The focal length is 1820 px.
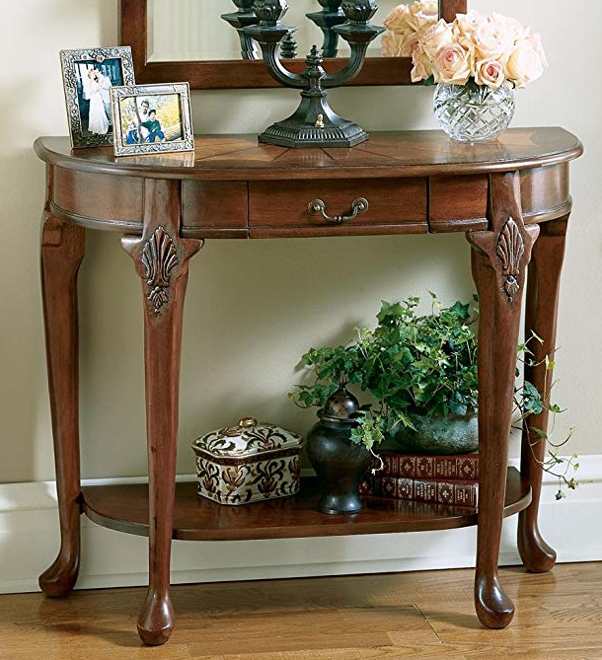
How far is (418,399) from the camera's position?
3.92 metres

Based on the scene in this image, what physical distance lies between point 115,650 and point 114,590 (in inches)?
18.8

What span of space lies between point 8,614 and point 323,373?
2.87 feet

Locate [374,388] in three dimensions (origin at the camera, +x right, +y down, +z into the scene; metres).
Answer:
(0.16, 0.13, 4.00)

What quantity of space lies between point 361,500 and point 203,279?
633 millimetres

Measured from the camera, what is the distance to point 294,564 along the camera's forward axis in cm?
433

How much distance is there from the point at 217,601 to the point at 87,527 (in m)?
0.36

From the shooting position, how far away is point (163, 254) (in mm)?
3387

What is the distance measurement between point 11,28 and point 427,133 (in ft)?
3.07

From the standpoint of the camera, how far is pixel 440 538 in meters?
4.40

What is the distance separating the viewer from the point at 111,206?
11.3 feet

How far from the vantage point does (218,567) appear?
4.30m

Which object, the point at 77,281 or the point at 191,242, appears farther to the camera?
the point at 77,281

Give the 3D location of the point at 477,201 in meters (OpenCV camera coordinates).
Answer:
(0.33, -0.24, 3.45)

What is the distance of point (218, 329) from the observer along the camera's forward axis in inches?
167

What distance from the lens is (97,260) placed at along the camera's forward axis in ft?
13.6

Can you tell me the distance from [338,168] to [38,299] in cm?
109

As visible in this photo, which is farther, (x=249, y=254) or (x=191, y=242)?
(x=249, y=254)

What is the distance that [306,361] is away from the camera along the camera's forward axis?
4101 millimetres

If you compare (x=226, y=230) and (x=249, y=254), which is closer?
(x=226, y=230)

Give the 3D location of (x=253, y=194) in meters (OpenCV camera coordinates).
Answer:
(-0.09, -0.25, 3.36)
